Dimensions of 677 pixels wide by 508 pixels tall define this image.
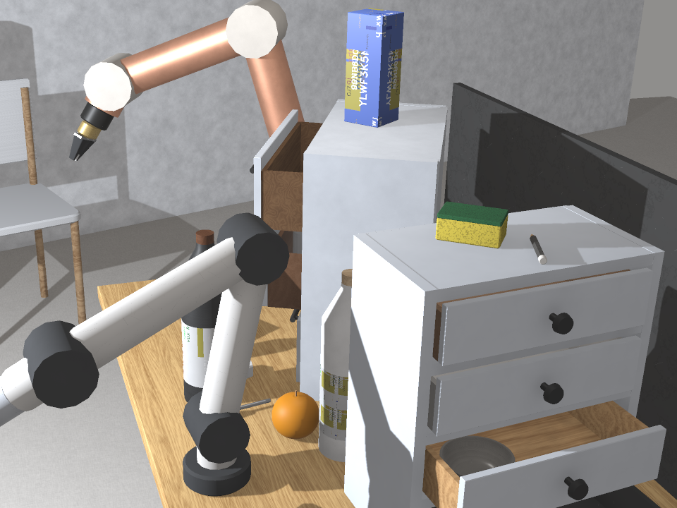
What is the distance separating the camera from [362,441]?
1.34 metres

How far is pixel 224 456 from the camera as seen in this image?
1398 mm

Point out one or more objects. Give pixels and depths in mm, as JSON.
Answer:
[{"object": "sponge", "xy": [472, 224], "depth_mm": 1242}, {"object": "box", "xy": [373, 66], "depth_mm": 1641}]

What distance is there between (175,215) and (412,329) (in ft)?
11.54

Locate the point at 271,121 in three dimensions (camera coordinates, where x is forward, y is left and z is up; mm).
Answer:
(2028, 144, 285)

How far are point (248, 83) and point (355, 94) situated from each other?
296.5cm

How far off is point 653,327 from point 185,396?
0.83 metres

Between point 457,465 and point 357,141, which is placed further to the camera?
point 357,141

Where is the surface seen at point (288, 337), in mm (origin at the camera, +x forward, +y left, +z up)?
(1900, 100, -169)

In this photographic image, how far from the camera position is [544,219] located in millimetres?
1358

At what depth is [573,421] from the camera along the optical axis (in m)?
1.41

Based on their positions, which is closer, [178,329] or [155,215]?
[178,329]

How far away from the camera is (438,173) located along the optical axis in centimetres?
149.9

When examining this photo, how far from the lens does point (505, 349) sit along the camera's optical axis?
118.1cm

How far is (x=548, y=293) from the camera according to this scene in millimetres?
1177

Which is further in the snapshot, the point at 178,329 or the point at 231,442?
the point at 178,329

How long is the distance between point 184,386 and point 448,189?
3.093ft

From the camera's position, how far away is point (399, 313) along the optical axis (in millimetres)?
1179
